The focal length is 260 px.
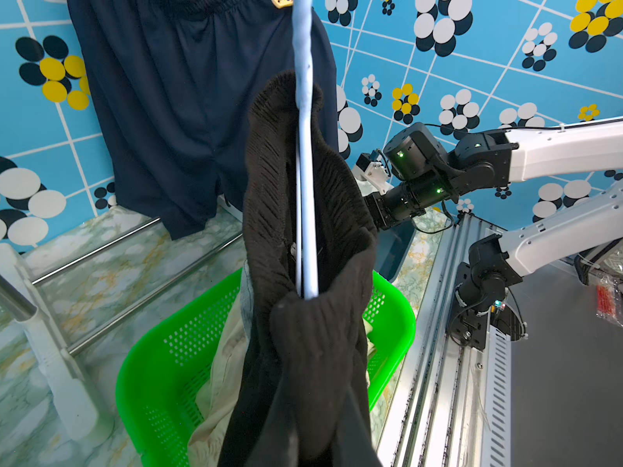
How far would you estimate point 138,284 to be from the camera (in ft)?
1.653

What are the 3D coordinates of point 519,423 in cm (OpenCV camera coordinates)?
(33.1, 28.4, 43.6)

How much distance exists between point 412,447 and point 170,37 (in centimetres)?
65.7

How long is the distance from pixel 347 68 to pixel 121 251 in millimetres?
735

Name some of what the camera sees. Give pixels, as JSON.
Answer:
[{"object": "white hanger", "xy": [304, 162]}]

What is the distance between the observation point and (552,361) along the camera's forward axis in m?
0.514

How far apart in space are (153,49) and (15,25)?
0.216 meters

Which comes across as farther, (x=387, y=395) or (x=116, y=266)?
(x=116, y=266)

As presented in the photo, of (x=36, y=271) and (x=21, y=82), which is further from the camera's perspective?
(x=36, y=271)

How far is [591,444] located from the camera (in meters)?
0.429

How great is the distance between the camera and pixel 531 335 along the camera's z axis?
548 millimetres

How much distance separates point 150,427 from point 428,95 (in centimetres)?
82.7

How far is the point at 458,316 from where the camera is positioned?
533 millimetres

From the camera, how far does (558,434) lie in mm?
432

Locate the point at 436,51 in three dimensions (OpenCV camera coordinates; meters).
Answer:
(0.305, -0.417, 0.621)

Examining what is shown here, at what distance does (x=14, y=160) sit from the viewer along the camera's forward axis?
440mm

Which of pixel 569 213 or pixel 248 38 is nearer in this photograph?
pixel 248 38

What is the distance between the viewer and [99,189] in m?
0.575
